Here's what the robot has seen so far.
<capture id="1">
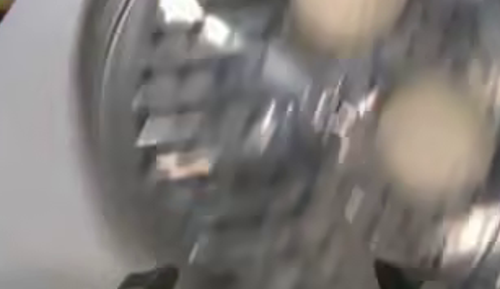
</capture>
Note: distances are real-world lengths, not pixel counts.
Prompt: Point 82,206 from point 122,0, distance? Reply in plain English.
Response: Measured point to point, point 82,206 and point 122,0 are 232 mm apart.

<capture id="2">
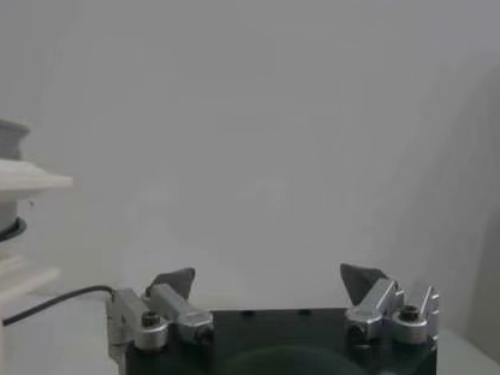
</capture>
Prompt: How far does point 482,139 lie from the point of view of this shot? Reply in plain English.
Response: From the lens, point 482,139 is about 615 mm away.

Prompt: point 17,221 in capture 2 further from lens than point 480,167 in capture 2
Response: no

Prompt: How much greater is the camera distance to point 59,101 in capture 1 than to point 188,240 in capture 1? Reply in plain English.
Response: Point 59,101 in capture 1 is more remote from the camera than point 188,240 in capture 1 by 149 mm.

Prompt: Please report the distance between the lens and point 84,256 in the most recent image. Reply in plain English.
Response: The estimated depth of point 84,256 in the most recent image from the camera is 559 mm.

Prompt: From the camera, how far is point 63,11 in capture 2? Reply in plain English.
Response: The camera sees point 63,11 in capture 2 at a depth of 540 mm.

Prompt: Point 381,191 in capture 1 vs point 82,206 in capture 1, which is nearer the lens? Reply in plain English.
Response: Comparing how far point 381,191 in capture 1 and point 82,206 in capture 1 are from the camera, the nearer is point 381,191 in capture 1.

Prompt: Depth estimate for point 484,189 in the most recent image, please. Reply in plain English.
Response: The photo places point 484,189 in the most recent image at a depth of 617 mm.

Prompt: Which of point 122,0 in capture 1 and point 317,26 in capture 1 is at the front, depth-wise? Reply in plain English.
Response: Between point 122,0 in capture 1 and point 317,26 in capture 1, the one more in the foreground is point 122,0 in capture 1.

